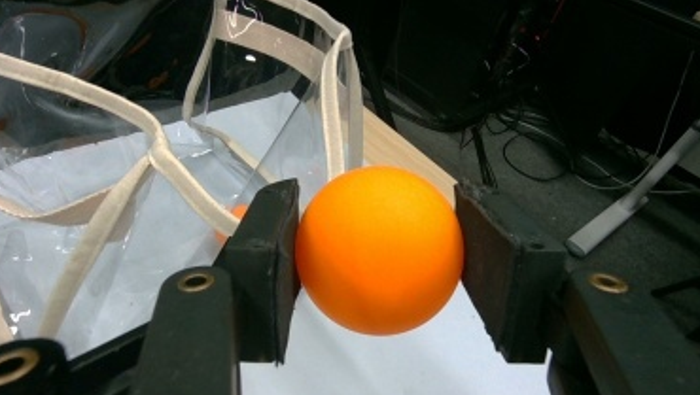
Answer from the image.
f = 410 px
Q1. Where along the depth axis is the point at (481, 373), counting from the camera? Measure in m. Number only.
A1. 0.322

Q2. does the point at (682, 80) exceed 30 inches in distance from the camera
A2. yes

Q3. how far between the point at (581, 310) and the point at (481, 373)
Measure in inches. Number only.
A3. 11.4

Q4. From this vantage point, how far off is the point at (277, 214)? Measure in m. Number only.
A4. 0.088

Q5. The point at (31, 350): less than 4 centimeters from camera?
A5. no

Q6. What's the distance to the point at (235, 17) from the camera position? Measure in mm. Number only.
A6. 353

